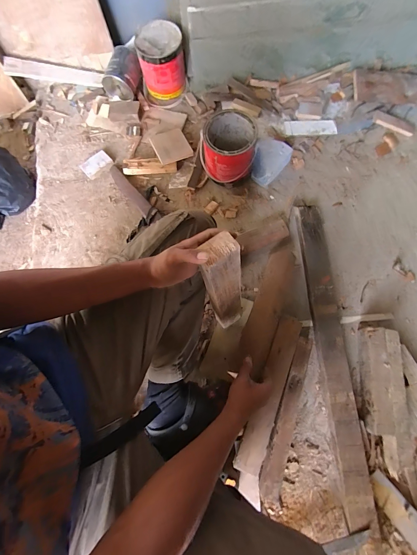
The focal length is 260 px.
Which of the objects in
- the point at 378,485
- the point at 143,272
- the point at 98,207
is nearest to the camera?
the point at 143,272

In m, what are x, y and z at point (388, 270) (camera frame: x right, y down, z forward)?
(0.542, -0.022, 0.799)

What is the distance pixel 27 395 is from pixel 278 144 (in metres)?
0.886

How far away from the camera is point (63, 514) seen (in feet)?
0.948

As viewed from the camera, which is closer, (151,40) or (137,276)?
(137,276)

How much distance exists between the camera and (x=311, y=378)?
71.0cm

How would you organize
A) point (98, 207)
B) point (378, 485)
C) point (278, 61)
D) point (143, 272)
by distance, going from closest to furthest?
point (143, 272)
point (378, 485)
point (98, 207)
point (278, 61)

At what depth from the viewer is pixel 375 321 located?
2.449 ft

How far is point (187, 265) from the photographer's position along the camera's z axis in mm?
464

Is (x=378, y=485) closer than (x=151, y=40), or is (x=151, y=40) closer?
(x=378, y=485)

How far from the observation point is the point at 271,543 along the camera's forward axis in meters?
0.337

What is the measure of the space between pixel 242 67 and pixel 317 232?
68.1 centimetres

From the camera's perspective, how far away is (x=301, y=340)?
683mm

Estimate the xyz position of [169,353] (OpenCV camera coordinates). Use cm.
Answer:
(-8.6, 17.0, 59.1)

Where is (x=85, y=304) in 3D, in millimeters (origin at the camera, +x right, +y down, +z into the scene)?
(-193, 43, 415)

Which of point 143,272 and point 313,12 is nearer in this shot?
point 143,272

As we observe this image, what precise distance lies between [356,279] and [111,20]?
143.5 cm

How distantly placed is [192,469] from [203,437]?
0.068m

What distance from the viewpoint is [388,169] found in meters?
0.895

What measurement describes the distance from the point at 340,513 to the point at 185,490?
1.792 feet

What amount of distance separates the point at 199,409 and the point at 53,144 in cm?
99.7

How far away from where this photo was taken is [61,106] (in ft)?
3.241

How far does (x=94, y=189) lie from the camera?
0.883 m
